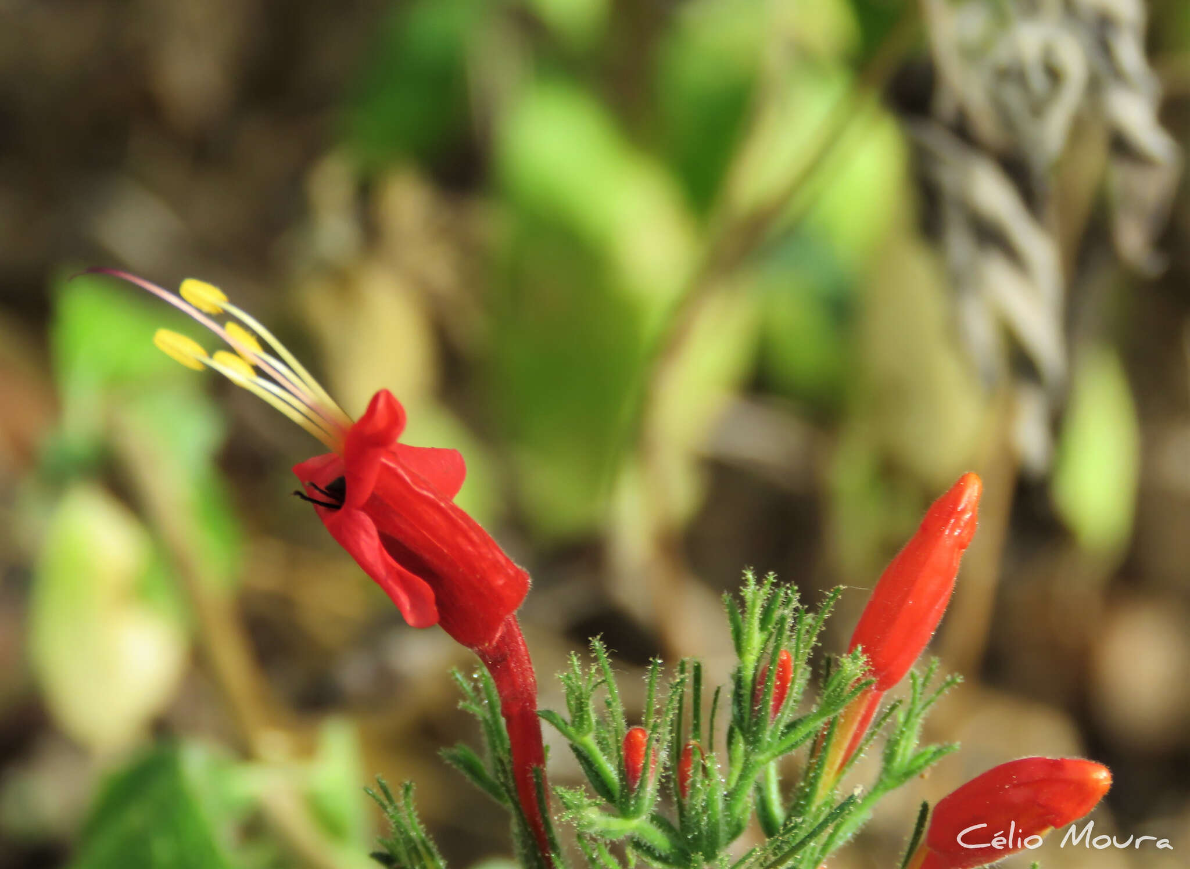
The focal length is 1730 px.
[request] For my depth test, please say which of the red flower tube at pixel x=388, y=512 and the spot at x=1022, y=91 is the farther object. Answer in a sentence.
[reply] The spot at x=1022, y=91 is the farther one.
[request] Range to the elongated red bud at pixel x=906, y=609? Answer in cm. Tell me briefly.
[reply] Roughly 11.4cm from the viewpoint.
[request] how far is the small red bud at pixel x=776, y=683 from the red flower tube at pixel x=388, y=512 in real life
Answer in cm. Answer in a sentence.
[reply] I get 2.8cm.
[request] The spot at x=974, y=6 and the elongated red bud at pixel x=906, y=609: distance? Answer in cm. Answer in a sentence.
[reply] That's roughly 7.8cm.
